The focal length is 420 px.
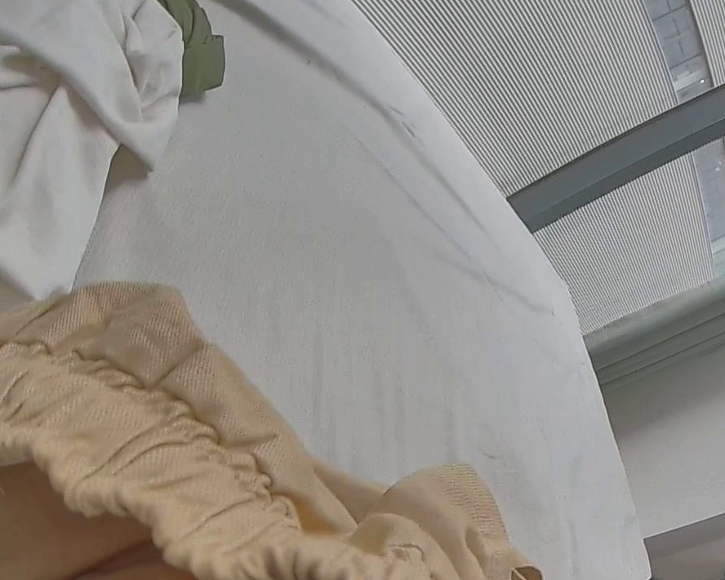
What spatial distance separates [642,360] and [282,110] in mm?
1870

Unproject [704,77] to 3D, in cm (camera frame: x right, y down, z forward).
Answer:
(104.8, -75.8, 105.9)

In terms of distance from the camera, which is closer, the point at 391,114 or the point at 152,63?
the point at 152,63

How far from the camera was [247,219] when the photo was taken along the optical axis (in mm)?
282

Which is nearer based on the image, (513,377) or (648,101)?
(513,377)

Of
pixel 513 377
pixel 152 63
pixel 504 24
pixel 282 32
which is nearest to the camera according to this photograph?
pixel 152 63

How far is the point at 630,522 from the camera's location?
0.750m

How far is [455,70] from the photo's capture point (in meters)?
1.151

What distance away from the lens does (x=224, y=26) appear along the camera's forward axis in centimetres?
38.0

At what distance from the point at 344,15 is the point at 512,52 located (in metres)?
0.580

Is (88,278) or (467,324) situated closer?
(88,278)

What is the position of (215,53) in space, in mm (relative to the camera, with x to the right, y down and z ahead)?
(-107, -171, 292)

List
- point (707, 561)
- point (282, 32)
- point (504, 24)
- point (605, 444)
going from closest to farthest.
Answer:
1. point (282, 32)
2. point (605, 444)
3. point (504, 24)
4. point (707, 561)

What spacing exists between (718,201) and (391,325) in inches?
61.20

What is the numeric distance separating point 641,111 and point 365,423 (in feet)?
4.738

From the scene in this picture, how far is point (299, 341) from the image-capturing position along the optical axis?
0.263 m

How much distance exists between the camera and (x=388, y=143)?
1.873ft

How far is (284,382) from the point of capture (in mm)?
236

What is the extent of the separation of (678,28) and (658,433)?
5.353 feet

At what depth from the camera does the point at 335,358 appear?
279 mm

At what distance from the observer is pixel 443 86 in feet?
3.873

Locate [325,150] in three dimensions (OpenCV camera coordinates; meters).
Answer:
(-0.037, -0.135, 0.415)

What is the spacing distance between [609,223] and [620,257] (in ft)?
0.568
